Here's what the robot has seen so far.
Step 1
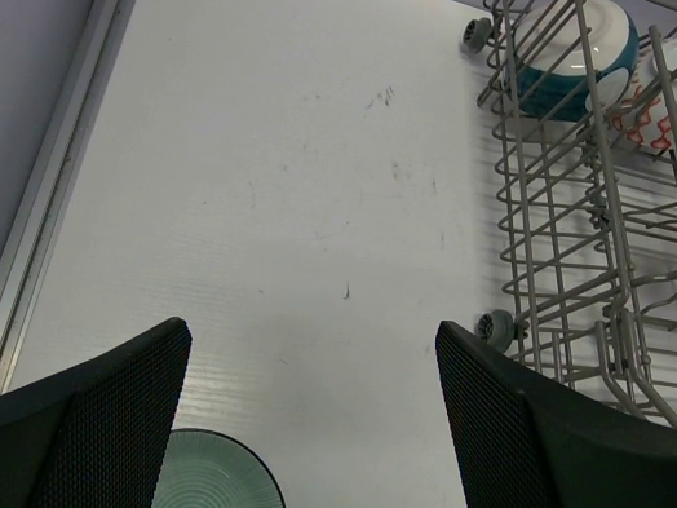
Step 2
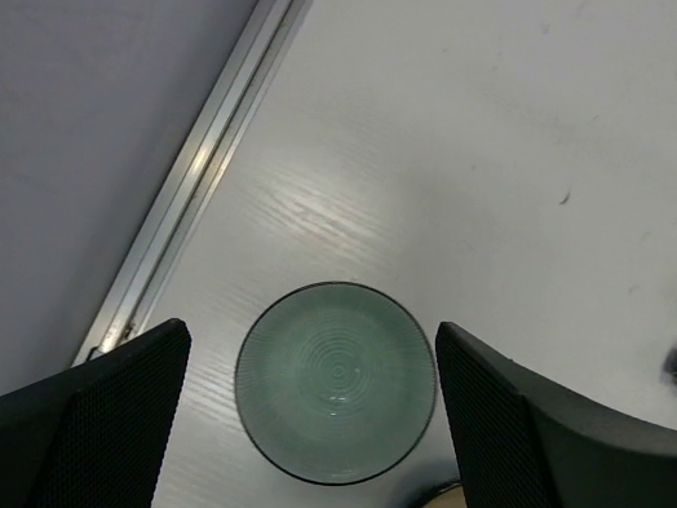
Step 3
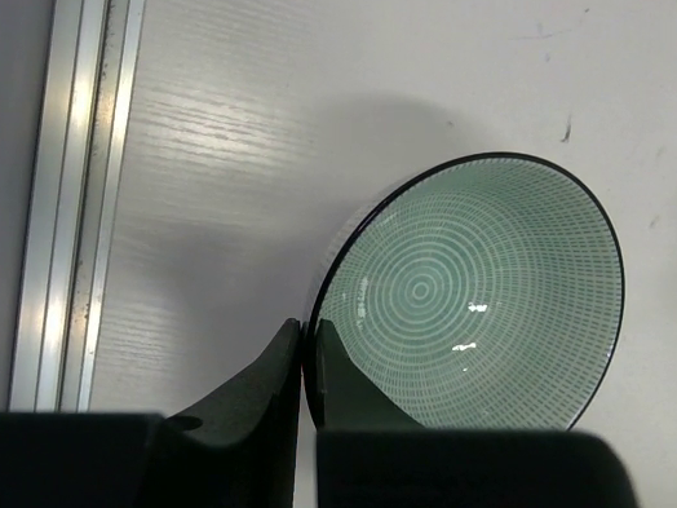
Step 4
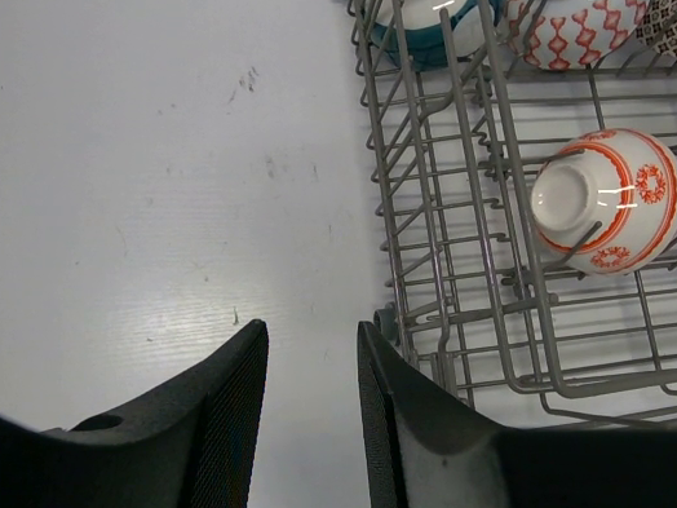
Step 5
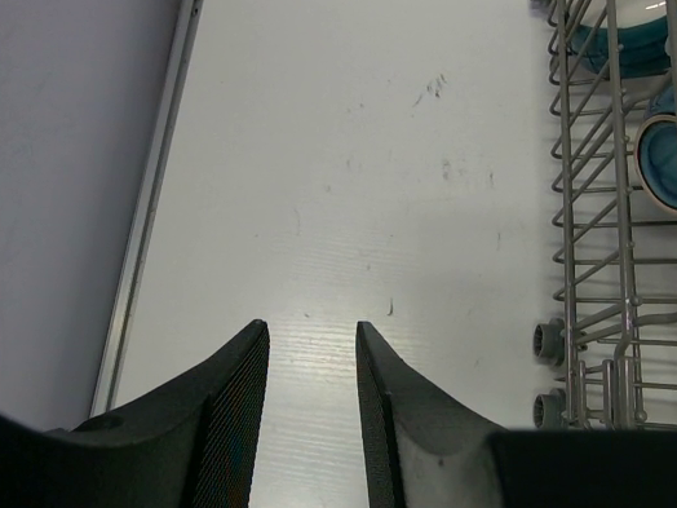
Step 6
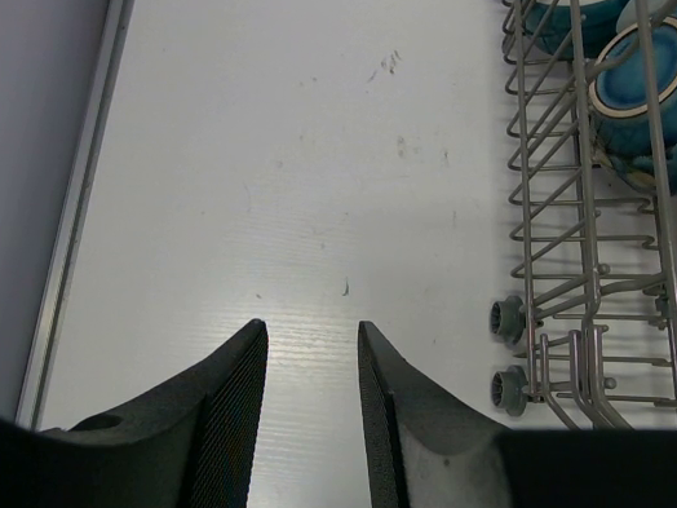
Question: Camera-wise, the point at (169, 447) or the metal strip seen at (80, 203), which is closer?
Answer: The point at (169, 447).

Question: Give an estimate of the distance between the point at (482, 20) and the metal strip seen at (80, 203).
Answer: 16.0 in.

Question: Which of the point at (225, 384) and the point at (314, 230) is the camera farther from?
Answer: The point at (314, 230).

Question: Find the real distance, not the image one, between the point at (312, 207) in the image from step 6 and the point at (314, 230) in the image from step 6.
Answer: 0.8 in.

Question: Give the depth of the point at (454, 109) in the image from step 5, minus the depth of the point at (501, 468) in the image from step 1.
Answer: 14.8 in.

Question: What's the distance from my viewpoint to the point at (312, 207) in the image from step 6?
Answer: 16.7 in.

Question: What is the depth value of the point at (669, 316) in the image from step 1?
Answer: 18.9 in.

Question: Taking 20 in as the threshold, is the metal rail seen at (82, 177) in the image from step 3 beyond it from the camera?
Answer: No.

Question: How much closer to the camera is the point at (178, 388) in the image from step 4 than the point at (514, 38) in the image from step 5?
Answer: 15.5 in.

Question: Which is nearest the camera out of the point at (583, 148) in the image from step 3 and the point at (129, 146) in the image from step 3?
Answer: The point at (129, 146) in the image from step 3.

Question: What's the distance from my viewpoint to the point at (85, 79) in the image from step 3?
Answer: 9.1 in.

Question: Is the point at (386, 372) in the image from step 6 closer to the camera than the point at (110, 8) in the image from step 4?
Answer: Yes.

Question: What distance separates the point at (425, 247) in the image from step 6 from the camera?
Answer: 16.3 in.

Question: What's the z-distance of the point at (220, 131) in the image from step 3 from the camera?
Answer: 9.2 in.

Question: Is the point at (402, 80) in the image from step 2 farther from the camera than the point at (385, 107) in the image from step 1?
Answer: No.

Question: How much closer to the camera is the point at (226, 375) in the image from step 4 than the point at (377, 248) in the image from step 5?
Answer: 13.3 in.

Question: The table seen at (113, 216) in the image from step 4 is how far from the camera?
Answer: 16.4 in.

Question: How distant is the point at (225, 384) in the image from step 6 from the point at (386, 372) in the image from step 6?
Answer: 1.2 in.

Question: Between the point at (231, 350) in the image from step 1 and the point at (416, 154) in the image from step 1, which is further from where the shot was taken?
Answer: The point at (416, 154) in the image from step 1.

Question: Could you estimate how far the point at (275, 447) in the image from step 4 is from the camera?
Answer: 15.4 in.

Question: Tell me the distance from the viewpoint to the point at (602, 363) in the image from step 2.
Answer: 13.8 in.

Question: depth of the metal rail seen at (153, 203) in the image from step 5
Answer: 18.8 in.

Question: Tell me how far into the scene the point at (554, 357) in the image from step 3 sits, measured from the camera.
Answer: 7.2 in.

